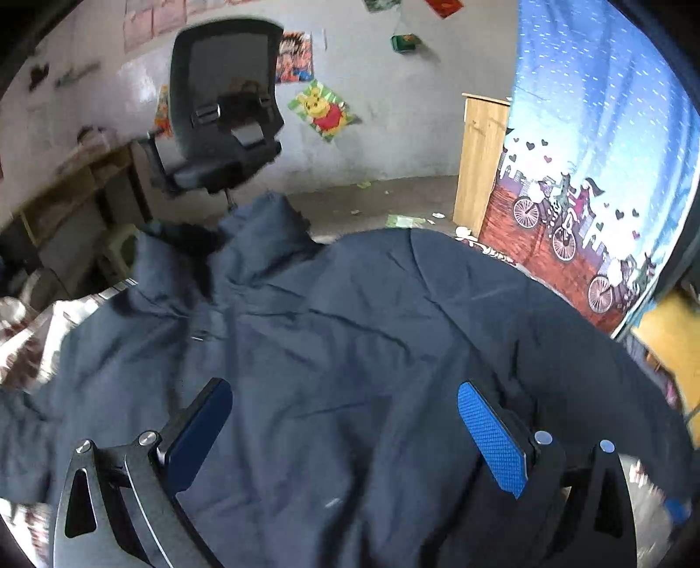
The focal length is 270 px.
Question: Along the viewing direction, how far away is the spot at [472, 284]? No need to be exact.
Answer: approximately 0.22 metres

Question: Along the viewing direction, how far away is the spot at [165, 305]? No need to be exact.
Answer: approximately 0.27 metres

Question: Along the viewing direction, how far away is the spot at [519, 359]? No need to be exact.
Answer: approximately 0.17 metres

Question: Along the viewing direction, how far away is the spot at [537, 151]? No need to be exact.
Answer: approximately 0.56 metres

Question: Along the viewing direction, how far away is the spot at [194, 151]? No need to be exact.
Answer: approximately 0.63 metres

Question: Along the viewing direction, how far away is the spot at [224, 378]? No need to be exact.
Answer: approximately 0.21 metres

